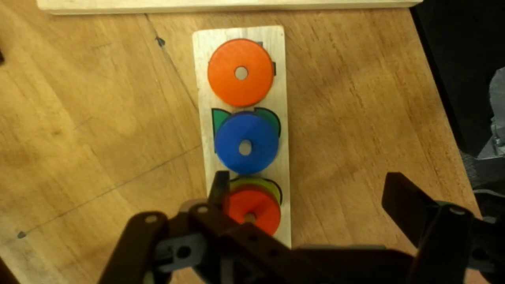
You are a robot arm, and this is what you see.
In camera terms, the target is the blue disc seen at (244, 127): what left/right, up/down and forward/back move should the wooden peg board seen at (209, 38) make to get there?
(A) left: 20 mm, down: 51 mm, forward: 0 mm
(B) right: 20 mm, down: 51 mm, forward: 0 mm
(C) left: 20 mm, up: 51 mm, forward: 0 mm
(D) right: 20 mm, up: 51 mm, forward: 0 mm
B
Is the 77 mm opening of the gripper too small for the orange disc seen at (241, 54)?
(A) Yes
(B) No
B
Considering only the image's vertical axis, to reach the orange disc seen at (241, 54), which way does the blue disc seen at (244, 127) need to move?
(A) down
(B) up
B
